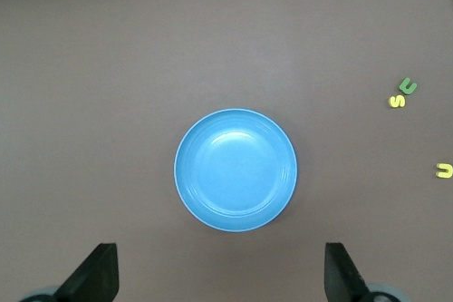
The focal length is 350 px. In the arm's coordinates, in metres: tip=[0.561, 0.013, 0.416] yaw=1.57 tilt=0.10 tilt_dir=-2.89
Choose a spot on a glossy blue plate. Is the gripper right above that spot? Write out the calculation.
Glossy blue plate: at (236, 169)
Spot straight below the gripper: (245, 156)
Gap right in the picture ≈ -0.015 m
Gap up in the picture ≈ -0.021 m
Picture right, in the arm's axes = (cos(yaw), sin(yaw)) = (cos(1.57), sin(1.57)) = (0.001, 1.000)
Picture up, in the arm's axes = (-sin(yaw), cos(yaw)) = (-1.000, 0.001)
Move = gap right × picture right + gap up × picture up = -0.015 × (0.001, 1.000) + (-0.021) × (-1.000, 0.001) = (0.021, -0.015) m
Goal = tip + move = (0.561, 0.013) + (0.021, -0.015) = (0.582, -0.002) m
Distance to move = √(0.021² + (-0.015)²) = 0.026 m
Lined up (within 0.02 m)? 0.026 ≥ 0.02, so no
